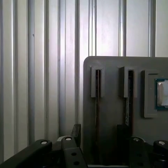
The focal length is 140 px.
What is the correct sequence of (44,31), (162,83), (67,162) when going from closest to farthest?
(67,162) < (162,83) < (44,31)

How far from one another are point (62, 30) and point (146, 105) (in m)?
0.140

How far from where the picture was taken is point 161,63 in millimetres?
168

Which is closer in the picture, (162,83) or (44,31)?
(162,83)

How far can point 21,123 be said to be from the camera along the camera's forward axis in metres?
0.181

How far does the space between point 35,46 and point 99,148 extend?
15.1 centimetres

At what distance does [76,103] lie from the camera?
17.9cm

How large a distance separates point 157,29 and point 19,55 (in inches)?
7.20

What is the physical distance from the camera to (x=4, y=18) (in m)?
0.180

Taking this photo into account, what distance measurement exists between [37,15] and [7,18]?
38 mm

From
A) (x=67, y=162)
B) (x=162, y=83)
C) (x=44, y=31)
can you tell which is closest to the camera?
(x=67, y=162)

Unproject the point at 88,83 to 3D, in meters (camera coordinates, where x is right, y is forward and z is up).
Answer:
(0.006, 0.169, 0.000)

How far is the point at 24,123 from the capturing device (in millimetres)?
181

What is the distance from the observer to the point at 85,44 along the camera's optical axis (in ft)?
0.585

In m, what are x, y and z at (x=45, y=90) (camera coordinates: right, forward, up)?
(-0.049, 0.180, -0.009)

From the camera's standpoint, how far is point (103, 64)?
6.68 inches

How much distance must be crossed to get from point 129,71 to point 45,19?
124 millimetres

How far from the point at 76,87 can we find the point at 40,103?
0.167 feet

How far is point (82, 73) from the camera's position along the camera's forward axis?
0.178m

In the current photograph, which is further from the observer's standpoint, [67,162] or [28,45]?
[28,45]

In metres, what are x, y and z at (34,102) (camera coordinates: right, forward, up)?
(-0.064, 0.180, -0.024)

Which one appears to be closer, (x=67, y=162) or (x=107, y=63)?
(x=67, y=162)

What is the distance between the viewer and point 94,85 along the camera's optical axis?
0.151 m
